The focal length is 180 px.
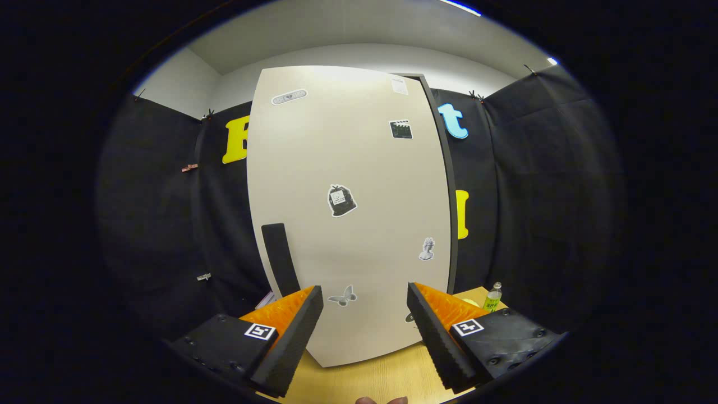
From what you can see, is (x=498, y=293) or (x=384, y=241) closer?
(x=384, y=241)

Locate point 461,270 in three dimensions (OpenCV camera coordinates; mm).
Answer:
(623, 445, 986)

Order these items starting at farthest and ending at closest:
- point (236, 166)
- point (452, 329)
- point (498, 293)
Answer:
point (236, 166)
point (498, 293)
point (452, 329)

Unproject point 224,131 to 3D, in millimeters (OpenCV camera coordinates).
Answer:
(-776, -501, 713)

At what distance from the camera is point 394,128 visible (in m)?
0.312

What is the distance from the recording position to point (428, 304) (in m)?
0.103

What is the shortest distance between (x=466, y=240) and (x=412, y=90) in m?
0.968

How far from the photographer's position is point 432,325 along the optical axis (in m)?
0.079

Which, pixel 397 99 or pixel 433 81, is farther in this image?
pixel 433 81

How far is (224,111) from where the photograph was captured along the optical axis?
709mm

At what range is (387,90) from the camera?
305 mm

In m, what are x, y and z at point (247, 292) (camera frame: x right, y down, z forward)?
(-0.629, 0.517, 0.752)

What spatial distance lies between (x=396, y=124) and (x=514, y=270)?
1.176 m

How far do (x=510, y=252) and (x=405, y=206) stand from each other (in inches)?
41.16

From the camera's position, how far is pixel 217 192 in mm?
713

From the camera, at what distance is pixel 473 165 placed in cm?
91.5

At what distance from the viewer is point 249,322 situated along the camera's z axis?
0.066m

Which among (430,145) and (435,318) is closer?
(435,318)

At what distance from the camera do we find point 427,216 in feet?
1.110

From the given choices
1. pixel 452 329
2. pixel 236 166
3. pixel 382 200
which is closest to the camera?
pixel 452 329

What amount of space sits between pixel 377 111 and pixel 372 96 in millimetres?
44

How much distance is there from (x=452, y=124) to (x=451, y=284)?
3.178ft

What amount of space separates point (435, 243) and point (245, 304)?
3.460ft
